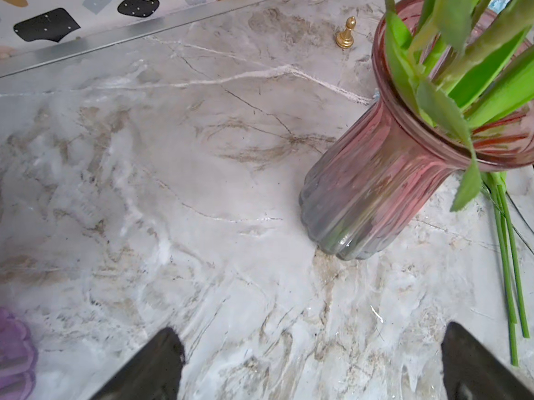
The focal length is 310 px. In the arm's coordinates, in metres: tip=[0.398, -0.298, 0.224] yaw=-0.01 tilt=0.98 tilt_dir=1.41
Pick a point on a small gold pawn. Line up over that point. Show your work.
Small gold pawn: pixel (345, 33)
Going straight down, the gripper lands at: (261, 341)
Offset right in the picture: about 0.086 m
Offset up in the picture: about 0.355 m
Picture right, in the arm's axes = (cos(yaw), sin(yaw)) = (cos(-0.01), sin(-0.01)) = (1.000, -0.010)
Picture up, in the arm's axes = (-sin(yaw), cos(yaw)) = (0.010, 1.000)
Move = offset right * picture right + offset up * picture up = 0.086 * (1.000, -0.010) + 0.355 * (0.010, 1.000) = (0.090, 0.354) m
New position = tip + move = (0.398, -0.298) + (0.090, 0.354) = (0.488, 0.056) m
Distance to move = sqrt(0.090^2 + 0.354^2) = 0.365 m
Lined up before the move (within 0.02 m)? 0.365 >= 0.02, so no
